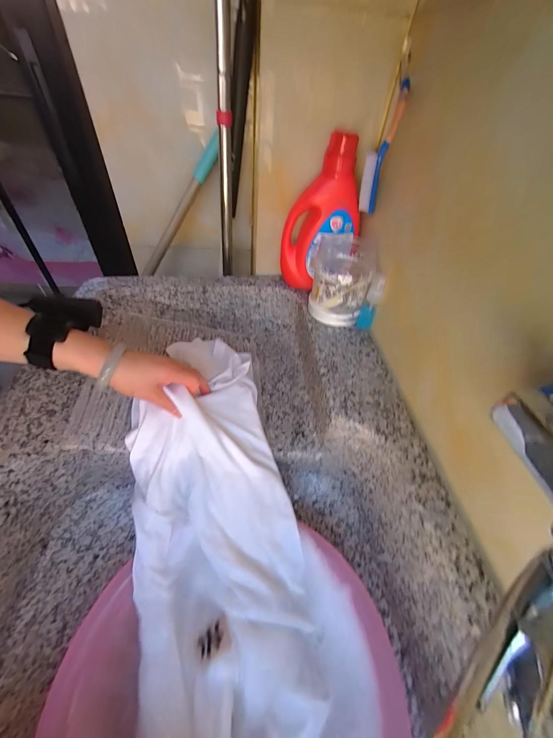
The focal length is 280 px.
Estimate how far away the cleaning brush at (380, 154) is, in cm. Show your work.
Edge pixels: (401, 78), (361, 213)
True span across the line of sight: about 21.3 cm
Span in the image = sqrt((401 - 361)^2 + (213 - 78)^2) = 141 px
Distance from the camera = focal length * true span / span in the image = 280 * 21.3 / 141 = 42.3 cm
